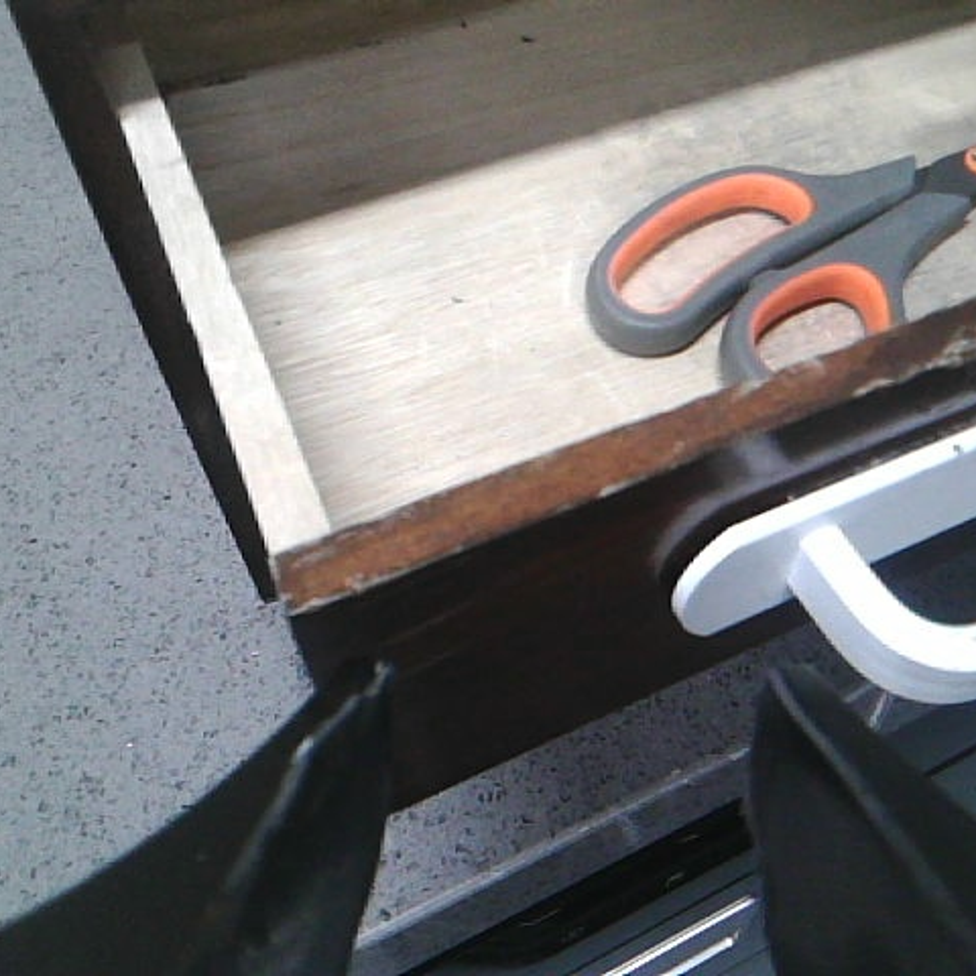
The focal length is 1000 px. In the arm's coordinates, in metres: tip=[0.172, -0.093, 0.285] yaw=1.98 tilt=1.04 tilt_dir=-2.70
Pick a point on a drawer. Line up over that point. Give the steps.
Drawer: at (535, 552)
Going straight down, the gripper lands at: (575, 906)
Error right in the image ≈ -0.005 m
Error up in the image ≈ 0.025 m
Image right, in the arm's axes = (cos(yaw), sin(yaw)) = (cos(1.98), sin(1.98)) = (-0.398, 0.917)
Image up, in the arm's axes = (-sin(yaw), cos(yaw)) = (-0.917, -0.398)
Move = error right * image right + error up * image up = -0.005 * (-0.398, 0.917) + 0.025 * (-0.917, -0.398) = (-0.021, -0.015) m
Goal = tip + move = (0.172, -0.093) + (-0.021, -0.015) = (0.151, -0.108) m
Distance to move = sqrt((-0.021)^2 + (-0.015)^2) = 0.026 m
Lined up already (within 0.02 m)? 0.026 >= 0.02, so no
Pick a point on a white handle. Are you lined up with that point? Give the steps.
White handle: at (940, 552)
Going straight down, the gripper lands at: (575, 906)
Error right in the image ≈ 0.067 m
Error up in the image ≈ 0.057 m
Image right, in the arm's axes = (cos(yaw), sin(yaw)) = (cos(1.98), sin(1.98)) = (-0.398, 0.917)
Image up, in the arm's axes = (-sin(yaw), cos(yaw)) = (-0.917, -0.398)
Move = error right * image right + error up * image up = 0.067 * (-0.398, 0.917) + 0.057 * (-0.917, -0.398) = (-0.079, 0.039) m
Goal = tip + move = (0.172, -0.093) + (-0.079, 0.039) = (0.093, -0.054) m
Distance to move = sqrt((-0.079)^2 + 0.039^2) = 0.088 m
Lined up (within 0.02 m)? 0.088 >= 0.02, so no
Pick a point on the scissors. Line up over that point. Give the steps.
Scissors: at (838, 232)
Going straight down, the gripper lands at: (575, 906)
Error right in the image ≈ 0.068 m
Error up in the image ≈ 0.167 m
Image right, in the arm's axes = (cos(yaw), sin(yaw)) = (cos(1.98), sin(1.98)) = (-0.398, 0.917)
Image up, in the arm's axes = (-sin(yaw), cos(yaw)) = (-0.917, -0.398)
Move = error right * image right + error up * image up = 0.068 * (-0.398, 0.917) + 0.167 * (-0.917, -0.398) = (-0.180, -0.004) m
Goal = tip + move = (0.172, -0.093) + (-0.180, -0.004) = (-0.008, -0.097) m
Distance to move = sqrt((-0.180)^2 + (-0.004)^2) = 0.180 m
Lined up already (within 0.02 m)? 0.180 >= 0.02, so no
